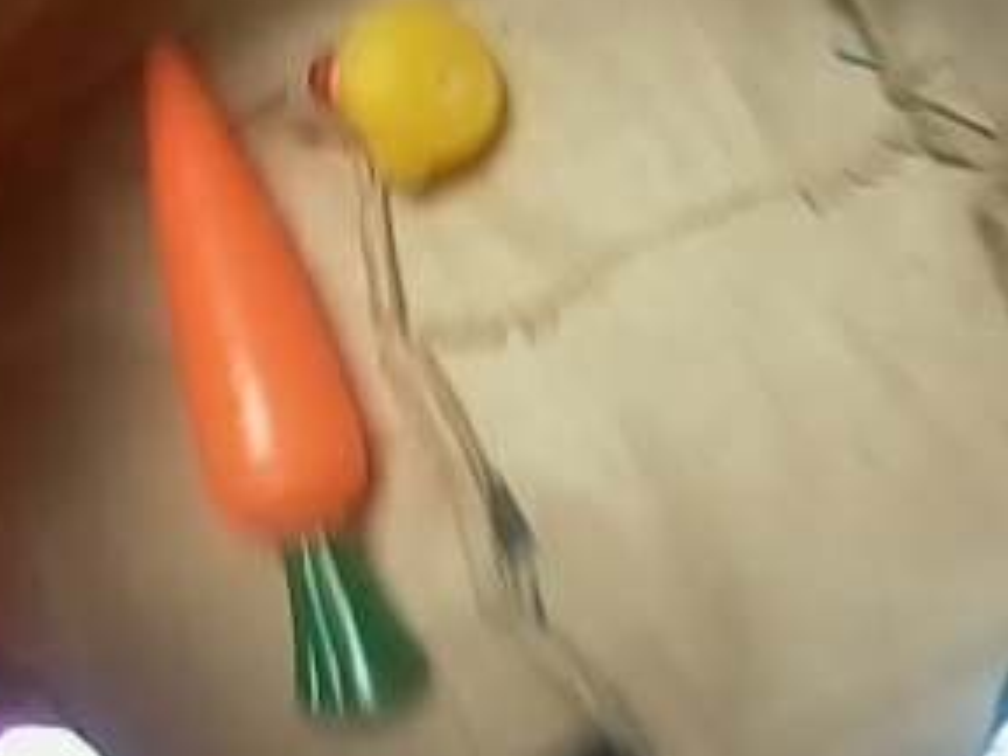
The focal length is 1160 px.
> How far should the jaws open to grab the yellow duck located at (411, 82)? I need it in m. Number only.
0.029
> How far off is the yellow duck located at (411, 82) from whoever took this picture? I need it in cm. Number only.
21.0
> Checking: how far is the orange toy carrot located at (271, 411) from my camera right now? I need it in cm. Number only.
20.2
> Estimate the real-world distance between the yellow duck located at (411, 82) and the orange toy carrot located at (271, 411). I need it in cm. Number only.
6.4
